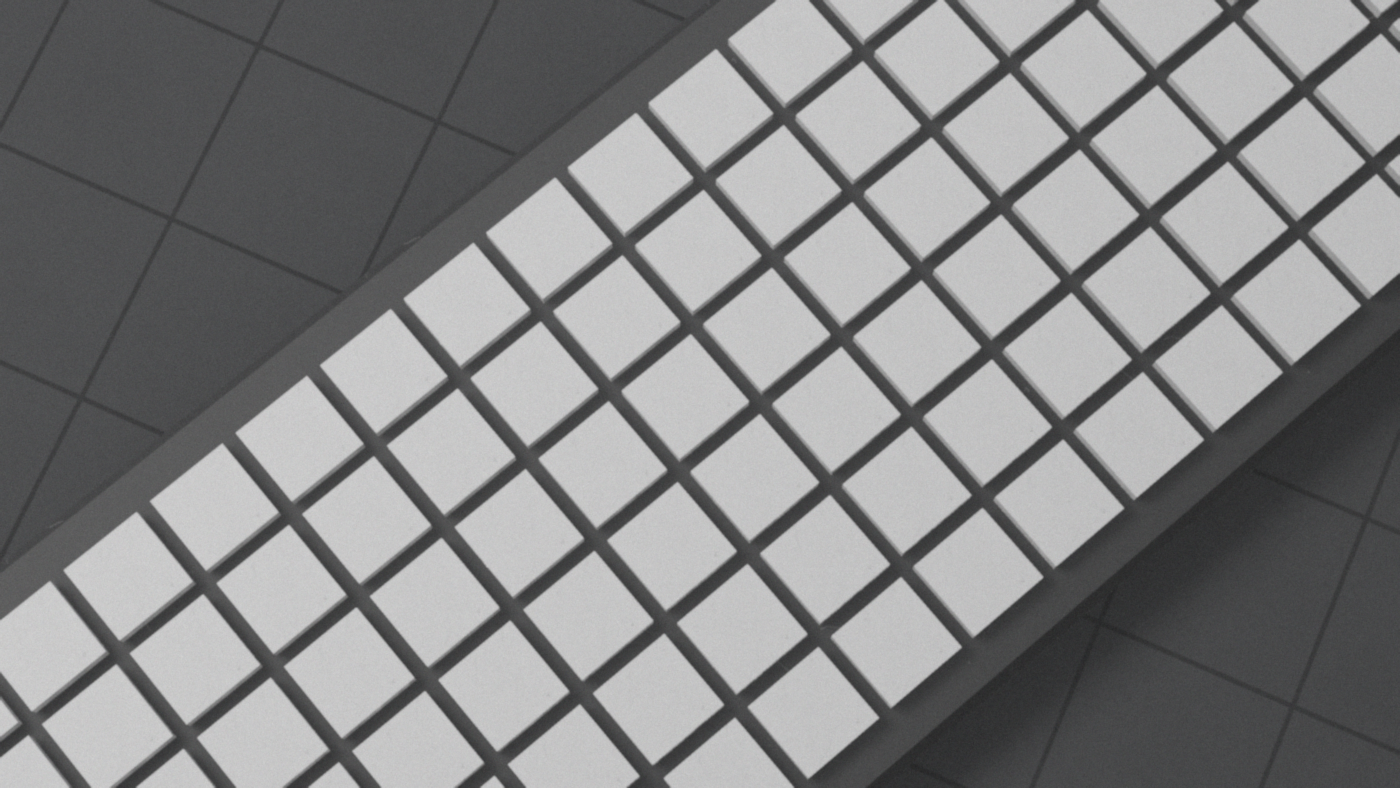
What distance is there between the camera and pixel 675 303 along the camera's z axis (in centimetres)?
46.9

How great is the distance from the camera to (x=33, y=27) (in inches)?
19.49

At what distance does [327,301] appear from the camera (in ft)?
1.587

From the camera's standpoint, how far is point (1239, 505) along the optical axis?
476 millimetres

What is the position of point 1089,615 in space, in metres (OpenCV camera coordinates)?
(0.070, 0.040, 0.472)

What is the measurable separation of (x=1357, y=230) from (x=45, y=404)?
9.47 inches

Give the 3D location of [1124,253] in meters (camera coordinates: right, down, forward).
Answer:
(0.076, -0.025, 0.469)

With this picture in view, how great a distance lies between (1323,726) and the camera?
46.8 centimetres

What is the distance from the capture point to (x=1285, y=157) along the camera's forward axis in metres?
0.473

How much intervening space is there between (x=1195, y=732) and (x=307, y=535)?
0.162 metres

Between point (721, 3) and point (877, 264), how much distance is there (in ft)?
0.190

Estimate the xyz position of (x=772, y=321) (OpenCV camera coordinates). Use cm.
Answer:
(1.3, -1.3, 46.6)

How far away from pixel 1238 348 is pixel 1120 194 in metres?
0.035

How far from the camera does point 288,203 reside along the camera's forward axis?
488 millimetres

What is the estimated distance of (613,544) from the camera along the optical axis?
457 millimetres

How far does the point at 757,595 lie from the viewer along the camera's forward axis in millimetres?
455

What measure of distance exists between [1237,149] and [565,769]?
0.542 feet

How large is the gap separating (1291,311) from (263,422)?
18.4 centimetres
